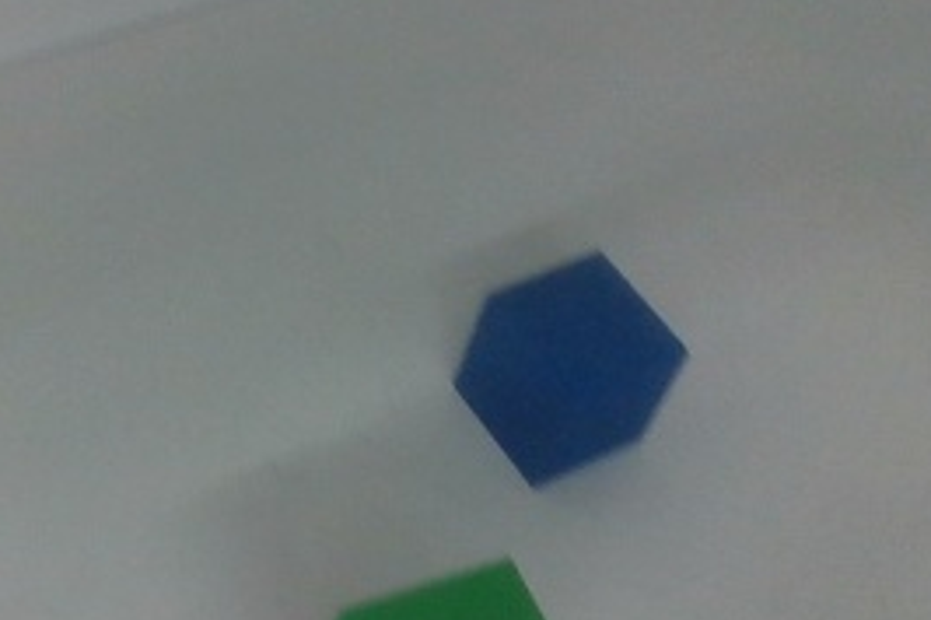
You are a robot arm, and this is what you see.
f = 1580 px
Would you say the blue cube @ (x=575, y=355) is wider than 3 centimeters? yes
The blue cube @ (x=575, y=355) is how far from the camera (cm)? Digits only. 53.7
